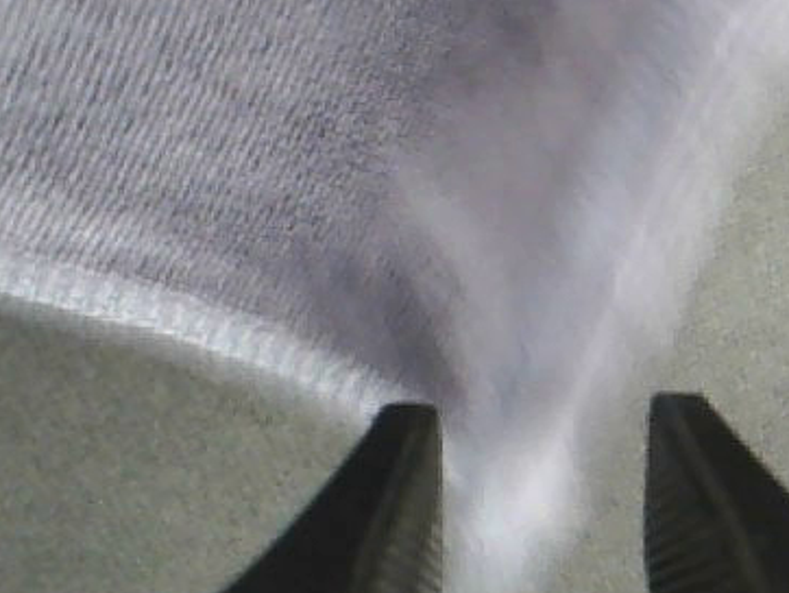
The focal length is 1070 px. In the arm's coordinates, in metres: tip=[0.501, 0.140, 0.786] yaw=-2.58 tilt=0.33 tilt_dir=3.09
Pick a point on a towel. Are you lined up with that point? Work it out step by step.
Towel: pixel (277, 1)
Where the gripper would land: (430, 210)
Offset right in the picture ≈ -0.020 m
Offset up in the picture ≈ 0.036 m
Picture right, in the arm's axes = (cos(yaw), sin(yaw)) = (cos(-2.58), sin(-2.58)) = (-0.846, -0.533)
Picture up, in the arm's axes = (-sin(yaw), cos(yaw)) = (0.533, -0.846)
Move = offset right · picture right + offset up · picture up = -0.020 · (-0.846, -0.533) + 0.036 · (0.533, -0.846) = (0.036, -0.020) m
New position = tip + move = (0.501, 0.140) + (0.036, -0.020) = (0.537, 0.120) m
Distance to move = √(0.036² + (-0.020)²) = 0.041 m
Lined up (within 0.02 m)? 0.041 ≥ 0.02, so no
